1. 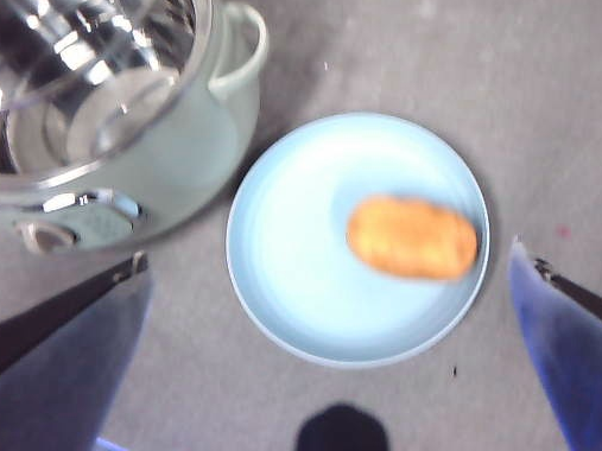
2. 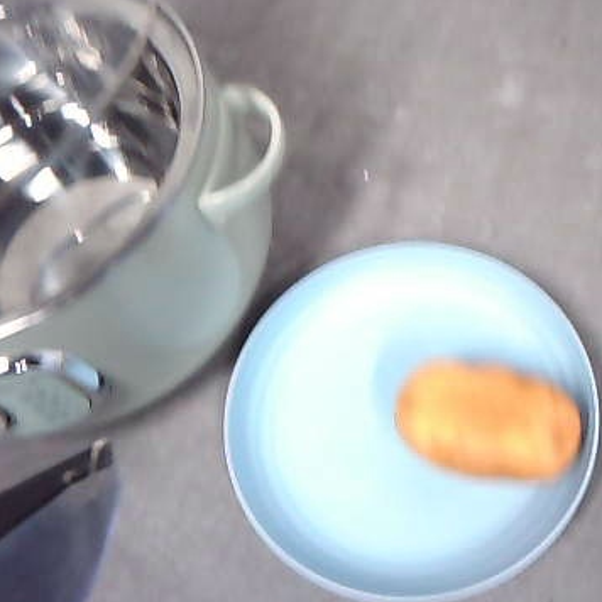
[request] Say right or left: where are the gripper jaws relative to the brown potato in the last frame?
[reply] left
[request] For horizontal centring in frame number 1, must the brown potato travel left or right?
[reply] left
